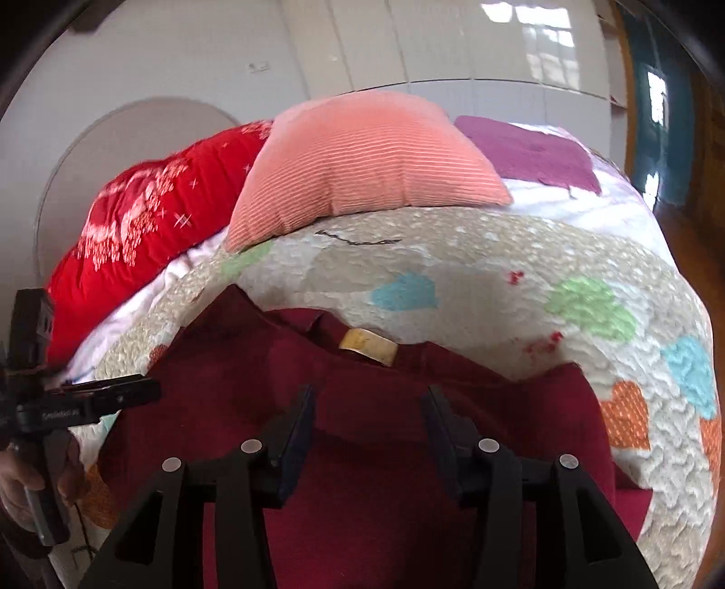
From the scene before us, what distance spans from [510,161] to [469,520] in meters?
0.547

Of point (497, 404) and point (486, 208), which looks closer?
point (497, 404)

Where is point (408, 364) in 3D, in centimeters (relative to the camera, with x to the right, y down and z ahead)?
(3.1, 3.0, 19.3)

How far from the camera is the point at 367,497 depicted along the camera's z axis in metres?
0.120

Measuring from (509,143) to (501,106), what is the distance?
3.944ft

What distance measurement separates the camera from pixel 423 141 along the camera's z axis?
29.6cm

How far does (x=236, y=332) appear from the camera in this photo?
9.01 inches

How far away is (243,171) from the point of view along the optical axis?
49.0 centimetres

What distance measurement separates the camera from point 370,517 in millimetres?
113

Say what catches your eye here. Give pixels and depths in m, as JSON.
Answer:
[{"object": "garment", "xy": [363, 453], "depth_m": 0.139}, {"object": "red quilt", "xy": [150, 227], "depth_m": 0.399}, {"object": "yellow neck label", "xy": [369, 345], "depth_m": 0.207}, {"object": "salmon pillow", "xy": [363, 163], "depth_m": 0.312}, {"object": "purple cloth", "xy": [530, 154], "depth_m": 0.403}]

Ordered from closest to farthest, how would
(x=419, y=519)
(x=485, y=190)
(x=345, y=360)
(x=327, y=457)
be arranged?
(x=419, y=519)
(x=327, y=457)
(x=345, y=360)
(x=485, y=190)

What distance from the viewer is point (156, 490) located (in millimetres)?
51

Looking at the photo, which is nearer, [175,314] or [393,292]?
[393,292]

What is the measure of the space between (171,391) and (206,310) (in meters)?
0.091

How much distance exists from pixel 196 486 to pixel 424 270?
10.00 inches

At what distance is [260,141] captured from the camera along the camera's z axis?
1.671 feet

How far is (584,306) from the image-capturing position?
18.8 cm

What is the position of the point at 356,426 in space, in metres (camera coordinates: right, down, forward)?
(-0.004, 0.060, 0.152)
